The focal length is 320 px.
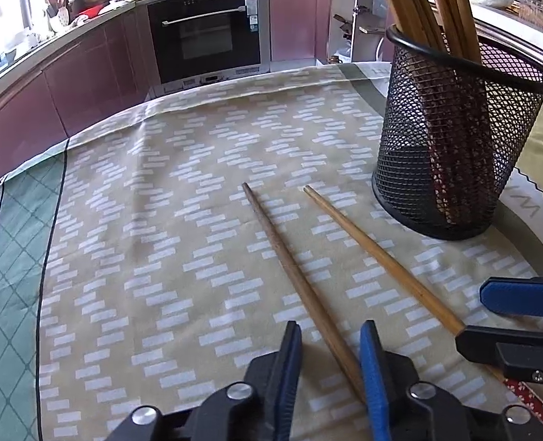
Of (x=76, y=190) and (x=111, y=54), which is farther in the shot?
(x=111, y=54)

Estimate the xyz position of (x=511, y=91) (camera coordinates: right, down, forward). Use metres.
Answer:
(0.089, -0.054, 0.089)

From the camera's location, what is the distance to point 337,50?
5.890 ft

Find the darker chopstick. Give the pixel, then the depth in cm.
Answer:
[299,287], 14.1 cm

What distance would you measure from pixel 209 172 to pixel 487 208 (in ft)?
0.558

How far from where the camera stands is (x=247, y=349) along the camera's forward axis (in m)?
0.124

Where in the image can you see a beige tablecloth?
[162, 237]

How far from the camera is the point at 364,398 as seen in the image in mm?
103

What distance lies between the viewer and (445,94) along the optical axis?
10.7 cm

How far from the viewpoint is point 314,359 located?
11.8 cm

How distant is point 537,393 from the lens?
0.086 m

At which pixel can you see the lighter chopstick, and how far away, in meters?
[379, 258], 0.147 meters

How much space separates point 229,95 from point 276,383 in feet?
0.804

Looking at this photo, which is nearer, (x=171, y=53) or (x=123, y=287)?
(x=123, y=287)

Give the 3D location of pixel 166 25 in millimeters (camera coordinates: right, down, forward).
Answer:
(-780, -1341, 1811)

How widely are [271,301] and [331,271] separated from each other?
3.2cm

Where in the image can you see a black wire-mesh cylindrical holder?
[461,144]

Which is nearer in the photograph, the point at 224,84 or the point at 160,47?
the point at 224,84

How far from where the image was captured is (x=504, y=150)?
11.3 cm

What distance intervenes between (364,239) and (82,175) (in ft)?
0.715

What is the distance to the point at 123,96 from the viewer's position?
154.8 centimetres
